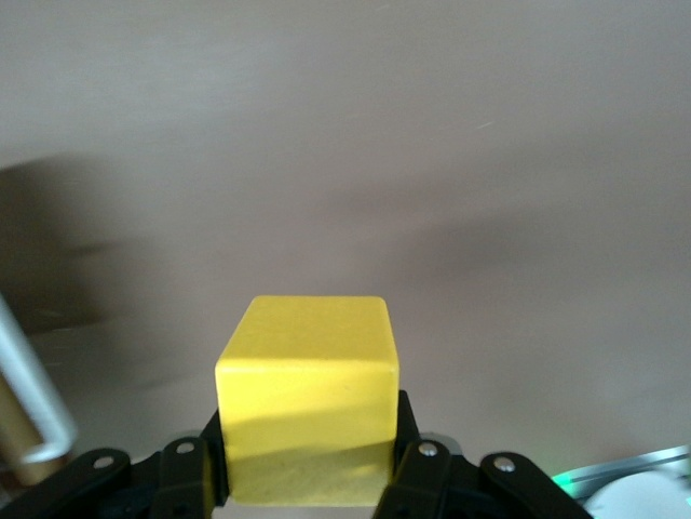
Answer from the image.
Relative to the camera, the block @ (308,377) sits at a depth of 108 millimetres.
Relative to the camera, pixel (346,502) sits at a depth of 119 millimetres.
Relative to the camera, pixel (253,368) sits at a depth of 109 millimetres.
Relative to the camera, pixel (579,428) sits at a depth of 543 millimetres.
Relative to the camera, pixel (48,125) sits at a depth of 390 millimetres.
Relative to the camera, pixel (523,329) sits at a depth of 488 millimetres.
